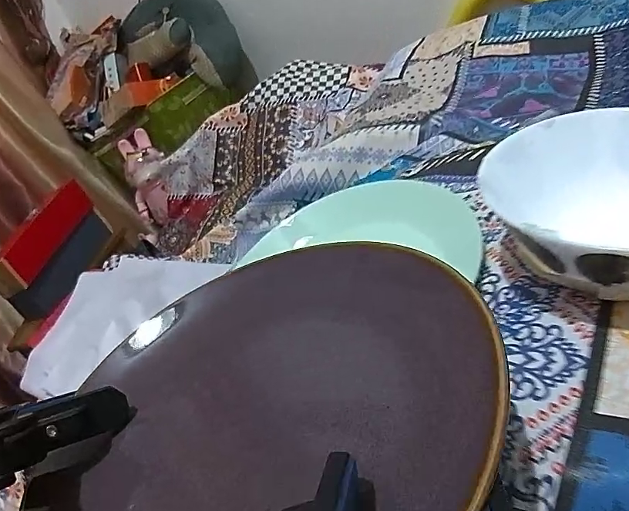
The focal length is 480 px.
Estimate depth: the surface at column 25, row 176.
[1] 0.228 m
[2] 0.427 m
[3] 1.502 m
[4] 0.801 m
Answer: 3
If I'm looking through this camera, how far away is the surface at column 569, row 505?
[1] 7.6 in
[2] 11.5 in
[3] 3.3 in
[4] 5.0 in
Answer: 4
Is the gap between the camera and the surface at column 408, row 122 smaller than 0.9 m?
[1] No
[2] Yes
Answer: 2
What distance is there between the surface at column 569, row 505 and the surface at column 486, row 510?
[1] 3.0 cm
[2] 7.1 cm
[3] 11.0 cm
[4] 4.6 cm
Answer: 2
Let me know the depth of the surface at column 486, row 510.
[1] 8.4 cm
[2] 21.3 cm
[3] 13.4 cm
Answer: 1
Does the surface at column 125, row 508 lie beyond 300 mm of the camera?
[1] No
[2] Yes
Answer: 1
